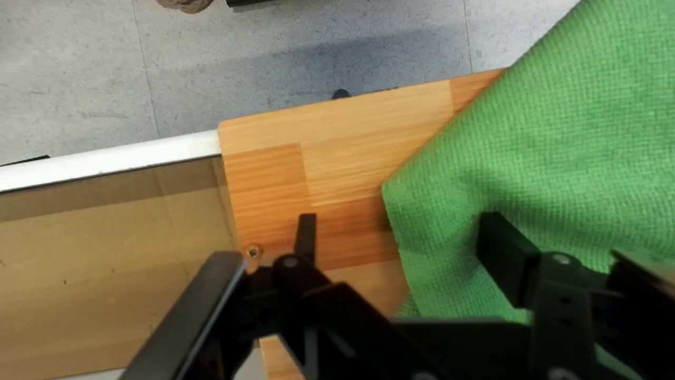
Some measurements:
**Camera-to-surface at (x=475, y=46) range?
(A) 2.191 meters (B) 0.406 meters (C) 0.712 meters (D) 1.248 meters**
(C)

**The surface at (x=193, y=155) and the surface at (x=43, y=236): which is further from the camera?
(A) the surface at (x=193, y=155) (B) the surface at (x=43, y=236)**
(B)

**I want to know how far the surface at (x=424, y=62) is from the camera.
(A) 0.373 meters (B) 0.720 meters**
(B)

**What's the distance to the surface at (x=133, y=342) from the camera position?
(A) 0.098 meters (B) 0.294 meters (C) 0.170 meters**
(B)

